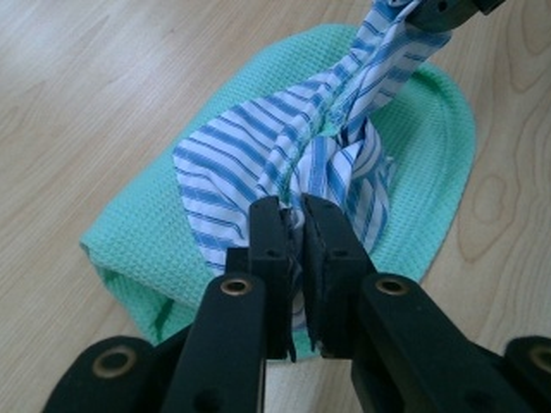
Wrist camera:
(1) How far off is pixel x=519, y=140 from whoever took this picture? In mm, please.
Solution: 181 millimeters
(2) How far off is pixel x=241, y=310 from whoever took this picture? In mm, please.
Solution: 64 millimeters
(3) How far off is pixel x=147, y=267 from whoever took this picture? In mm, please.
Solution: 132 millimeters
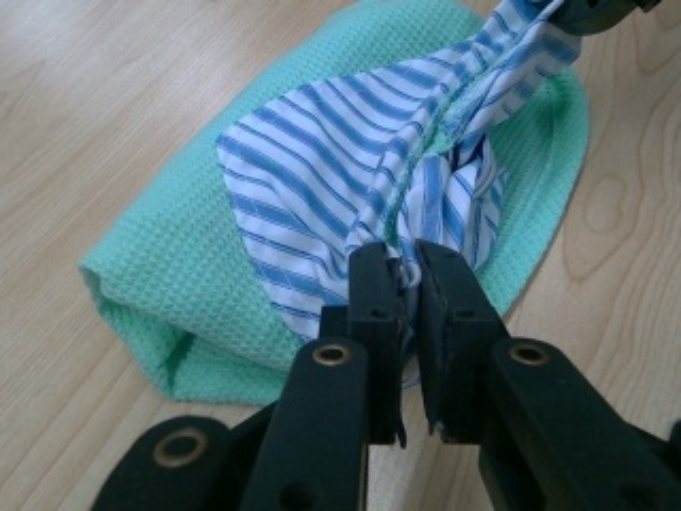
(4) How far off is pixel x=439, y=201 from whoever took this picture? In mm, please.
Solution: 112 millimeters
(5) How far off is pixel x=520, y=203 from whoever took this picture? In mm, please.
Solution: 158 millimeters
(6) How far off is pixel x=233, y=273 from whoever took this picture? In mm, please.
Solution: 132 millimeters
